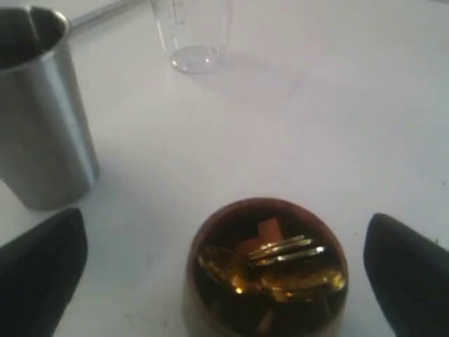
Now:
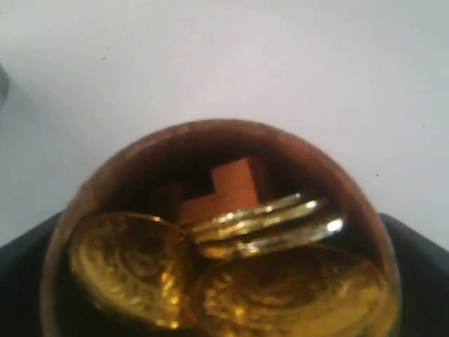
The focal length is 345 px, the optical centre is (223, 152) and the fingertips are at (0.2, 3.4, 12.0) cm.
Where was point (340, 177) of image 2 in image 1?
[323, 228]
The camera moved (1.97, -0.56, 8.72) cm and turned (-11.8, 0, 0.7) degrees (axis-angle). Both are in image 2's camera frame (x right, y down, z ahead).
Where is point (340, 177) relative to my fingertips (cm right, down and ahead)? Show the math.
Same point in image 1: (323, 228)
Lens distortion: small, but the parallax is too slight for a reliable depth
Depth by eye ≈ 15.1 cm
Right of the camera = (x − centre x) × depth / focal length = (340 − 223) × 15.1 / 345 = 5.1 cm
Down from the camera = (y − centre y) × depth / focal length = (177 − 152) × 15.1 / 345 = 1.1 cm
Offset = (right, down, depth) − fingertips = (5.1, 1.1, 15.1) − (0.2, 3.4, 12.0) = (4.9, -2.3, 3.1) cm
Would closing now pinch that exact spot? no
